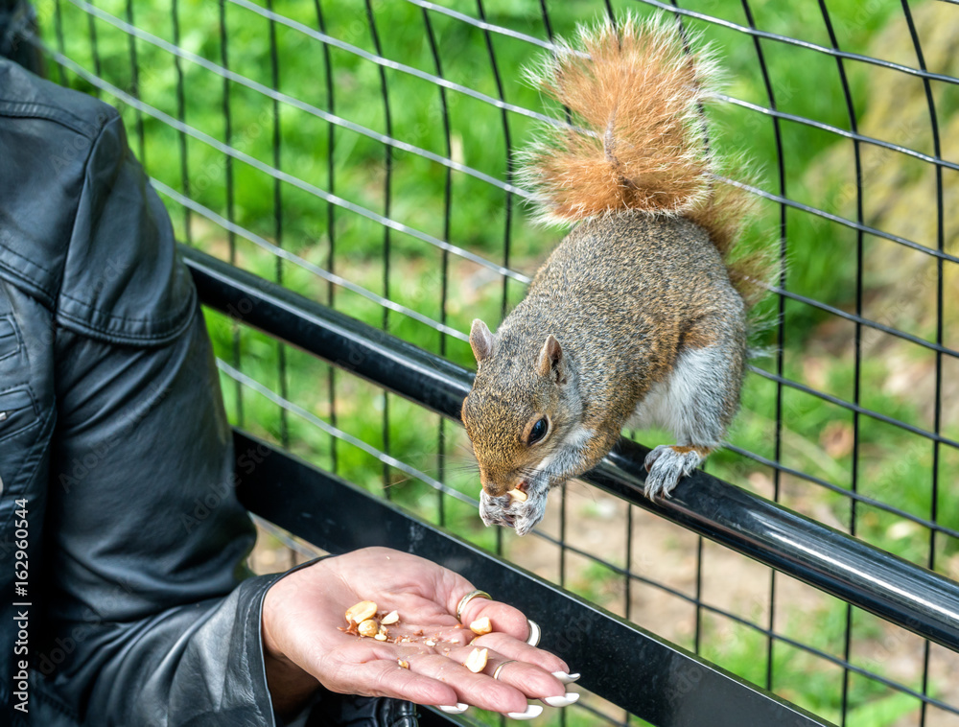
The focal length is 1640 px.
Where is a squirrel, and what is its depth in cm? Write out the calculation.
Position in the image: (619, 281)
Edge pixels: (526, 530), (665, 24)
Span in pixels = √((665 − 526)² + (530 − 24)²) = 525 px
Physical span ≈ 28.0 cm
Depth = focal length × physical span ÷ span in pixels = 1640 × 28.0 ÷ 525 = 87.5 cm
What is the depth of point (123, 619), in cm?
80.8
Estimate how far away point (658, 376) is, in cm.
89.4
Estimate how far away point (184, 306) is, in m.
0.82
